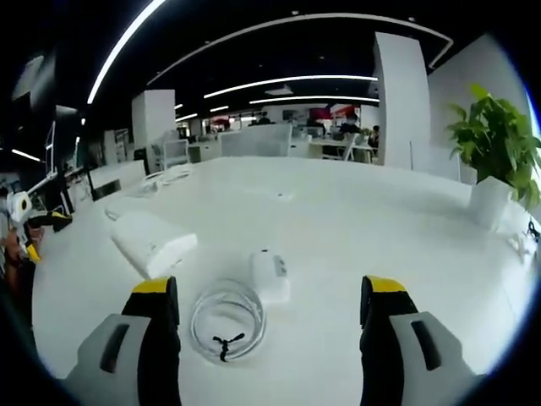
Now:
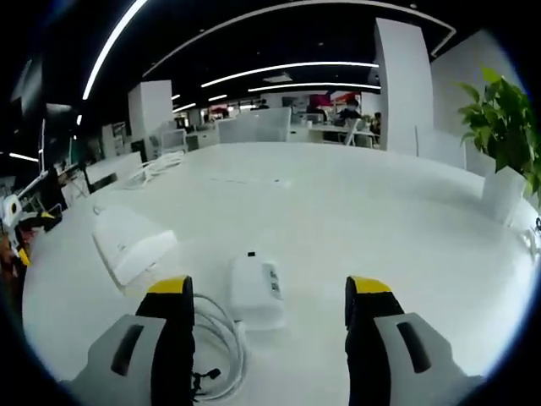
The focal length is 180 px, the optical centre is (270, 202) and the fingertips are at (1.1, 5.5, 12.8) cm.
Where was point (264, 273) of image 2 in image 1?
[275, 262]
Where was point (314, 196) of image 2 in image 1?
[315, 208]
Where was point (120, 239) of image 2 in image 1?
[147, 240]
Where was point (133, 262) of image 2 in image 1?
[162, 259]
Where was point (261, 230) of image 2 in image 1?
[270, 234]
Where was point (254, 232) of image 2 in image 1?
[264, 235]
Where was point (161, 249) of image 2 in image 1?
[185, 248]
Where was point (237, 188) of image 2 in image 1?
[247, 199]
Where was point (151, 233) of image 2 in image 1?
[174, 235]
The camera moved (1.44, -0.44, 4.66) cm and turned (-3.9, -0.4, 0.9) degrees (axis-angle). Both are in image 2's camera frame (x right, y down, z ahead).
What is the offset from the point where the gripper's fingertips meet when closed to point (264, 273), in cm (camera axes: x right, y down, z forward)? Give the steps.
In image 1: (275, 262)
Lens distortion: small
Corrected for the turn = (275, 262) rotated by (3.9, 0.4, -0.9) degrees = (277, 249)
Parallax in y = 249 − 273 = -24 px
Pixels from centre = 249 − 202 = 47 px
Depth = (focal length × move down − pixels from centre × move ahead) ÷ parallax = (180 × (-0.44) − 47 × 4.66) ÷ (-24) = (-79.2 − 219.02) ÷ (-24) = -298.22 ÷ (-24) = 12.4 cm
Right of the camera ≈ -0.4 cm
Down from the camera ≈ 5.2 cm
From the fingertips = (right, down, depth) − fingertips = (-0.4, 5.2, 12.4) − (1.1, 5.5, 12.8) = (-1.5, -0.3, -0.4) cm
Between the fingers? yes
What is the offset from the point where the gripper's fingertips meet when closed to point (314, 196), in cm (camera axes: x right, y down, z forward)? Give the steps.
In image 1: (315, 208)
Lens distortion: small
Corrected for the turn = (315, 208) rotated by (3.9, 0.4, -0.9) degrees = (316, 195)
Parallax in x = 316 − 314 = 2 px, too small to triangulate
Depth ≈ 29.3 cm
Right of the camera ≈ 7.3 cm
Down from the camera ≈ -0.9 cm
From the fingertips = (right, down, depth) − fingertips = (7.3, -0.9, 29.3) − (1.1, 5.5, 12.8) = (6.2, -6.4, 16.5) cm
Between the fingers? no
